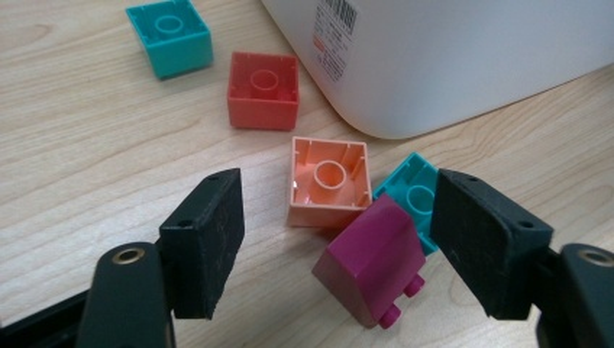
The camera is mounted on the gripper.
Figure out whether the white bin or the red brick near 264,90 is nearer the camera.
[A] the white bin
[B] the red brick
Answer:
A
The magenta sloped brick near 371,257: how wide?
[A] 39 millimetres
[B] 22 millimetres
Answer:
A
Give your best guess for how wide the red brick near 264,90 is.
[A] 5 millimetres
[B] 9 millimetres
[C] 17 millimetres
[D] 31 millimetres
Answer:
D
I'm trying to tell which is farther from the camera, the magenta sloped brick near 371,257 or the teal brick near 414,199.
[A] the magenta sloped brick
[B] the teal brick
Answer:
B
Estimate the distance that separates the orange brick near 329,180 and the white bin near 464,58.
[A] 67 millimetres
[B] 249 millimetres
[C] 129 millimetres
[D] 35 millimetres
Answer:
A
